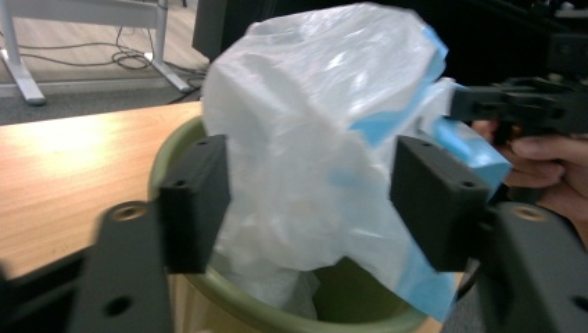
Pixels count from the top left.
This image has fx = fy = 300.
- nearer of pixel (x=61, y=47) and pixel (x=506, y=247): Pixel (x=506, y=247)
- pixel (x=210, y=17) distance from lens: 1.98 meters
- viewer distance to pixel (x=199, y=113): 0.61 meters
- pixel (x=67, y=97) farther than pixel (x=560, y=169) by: 1.23 meters
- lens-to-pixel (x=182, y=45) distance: 2.44 meters
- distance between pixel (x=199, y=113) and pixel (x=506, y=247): 0.61 meters
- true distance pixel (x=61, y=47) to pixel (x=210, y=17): 0.91 meters
